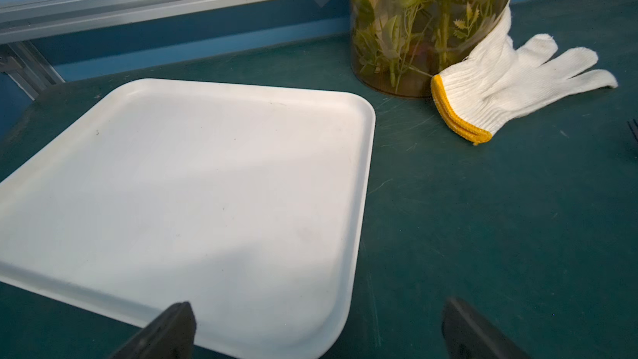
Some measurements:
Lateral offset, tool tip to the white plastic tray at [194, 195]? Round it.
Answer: Left 10 cm
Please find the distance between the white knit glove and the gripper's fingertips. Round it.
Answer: ~28 cm
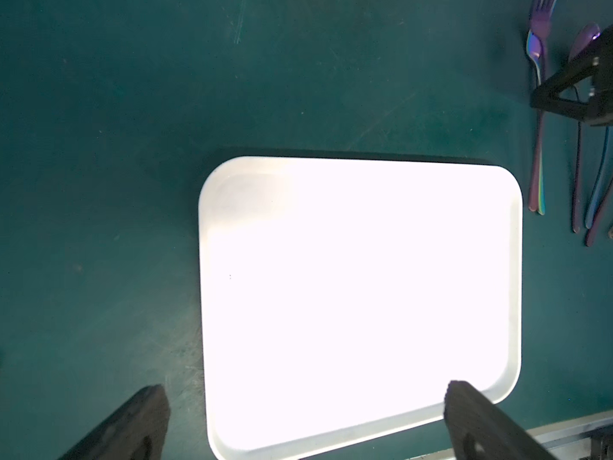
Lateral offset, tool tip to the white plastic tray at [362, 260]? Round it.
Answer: Right 5 cm
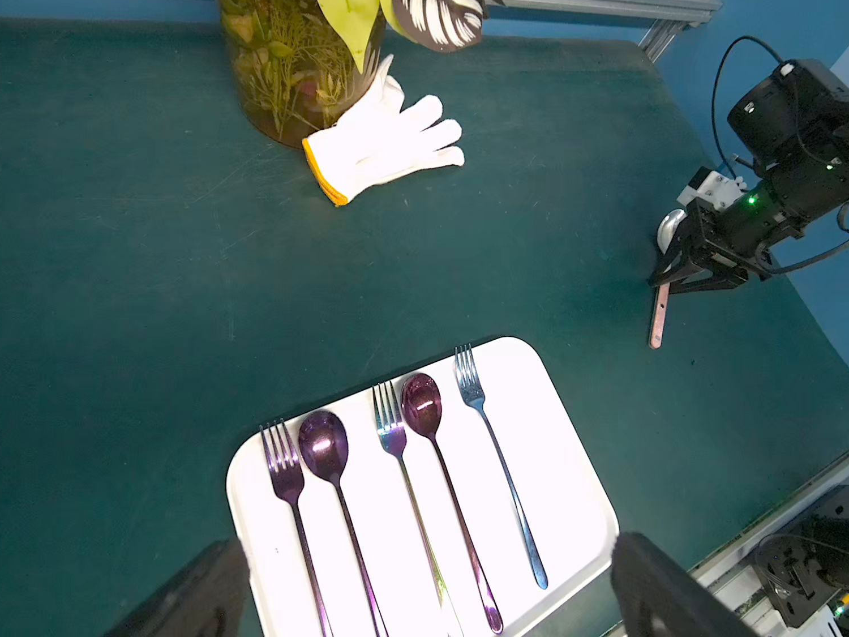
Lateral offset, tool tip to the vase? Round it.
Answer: Left 12 cm
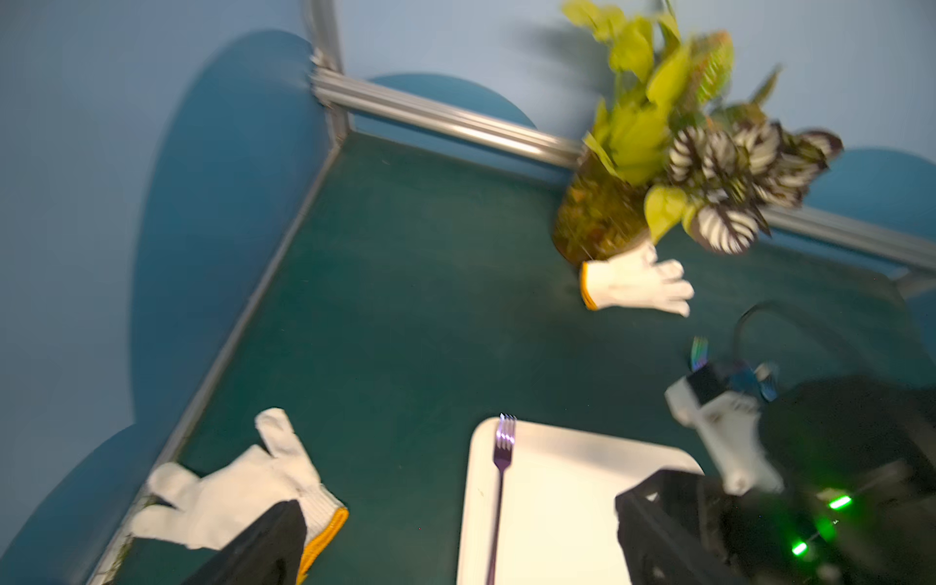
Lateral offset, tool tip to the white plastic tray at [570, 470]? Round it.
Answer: Right 13 cm
